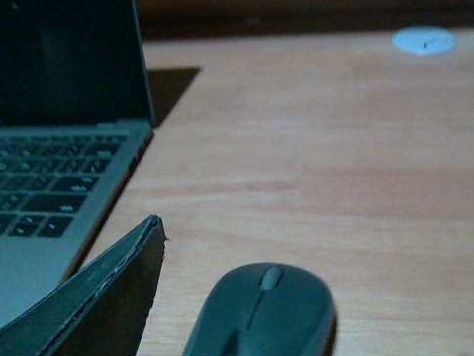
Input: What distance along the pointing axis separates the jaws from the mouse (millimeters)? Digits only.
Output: 21
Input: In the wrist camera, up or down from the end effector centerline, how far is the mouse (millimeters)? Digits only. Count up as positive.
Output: -66
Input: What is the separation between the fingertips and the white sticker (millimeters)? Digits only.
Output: 394
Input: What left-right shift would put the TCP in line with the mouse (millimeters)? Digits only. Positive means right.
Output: -19
